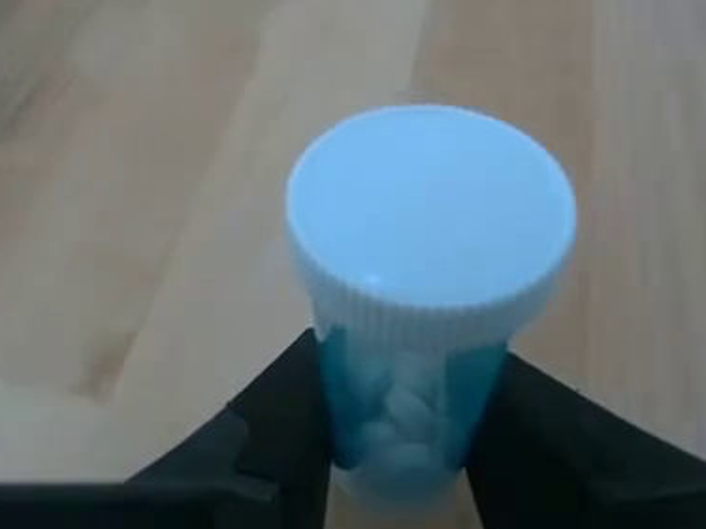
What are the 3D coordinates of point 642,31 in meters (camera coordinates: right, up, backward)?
(0.082, 0.066, -0.173)

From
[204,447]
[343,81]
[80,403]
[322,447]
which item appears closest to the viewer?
[204,447]

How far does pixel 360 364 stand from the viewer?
65mm

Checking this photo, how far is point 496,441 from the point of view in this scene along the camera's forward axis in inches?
3.27

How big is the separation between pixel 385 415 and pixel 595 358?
67mm

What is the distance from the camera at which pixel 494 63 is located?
172 millimetres

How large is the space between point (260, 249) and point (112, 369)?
0.04m

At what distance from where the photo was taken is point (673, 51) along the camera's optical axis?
16.7 cm

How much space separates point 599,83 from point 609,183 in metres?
0.04

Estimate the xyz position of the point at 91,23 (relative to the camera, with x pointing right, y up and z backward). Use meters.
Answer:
(-0.089, 0.082, -0.202)

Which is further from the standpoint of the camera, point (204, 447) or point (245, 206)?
point (245, 206)

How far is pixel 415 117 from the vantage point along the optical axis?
6.3cm

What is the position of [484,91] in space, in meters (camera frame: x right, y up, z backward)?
(0.036, 0.047, -0.166)

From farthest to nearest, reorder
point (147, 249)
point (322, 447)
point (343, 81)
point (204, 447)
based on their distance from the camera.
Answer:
point (343, 81)
point (147, 249)
point (322, 447)
point (204, 447)

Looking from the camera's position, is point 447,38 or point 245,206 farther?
point 447,38

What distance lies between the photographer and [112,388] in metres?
0.13

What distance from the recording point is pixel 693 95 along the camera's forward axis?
15.8 cm

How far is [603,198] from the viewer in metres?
0.14

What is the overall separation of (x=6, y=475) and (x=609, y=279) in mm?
132

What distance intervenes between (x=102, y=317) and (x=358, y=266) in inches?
4.16

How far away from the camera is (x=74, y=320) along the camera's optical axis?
0.458ft

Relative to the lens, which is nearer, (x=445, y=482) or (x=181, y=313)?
(x=445, y=482)

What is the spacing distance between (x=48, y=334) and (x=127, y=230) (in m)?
0.03
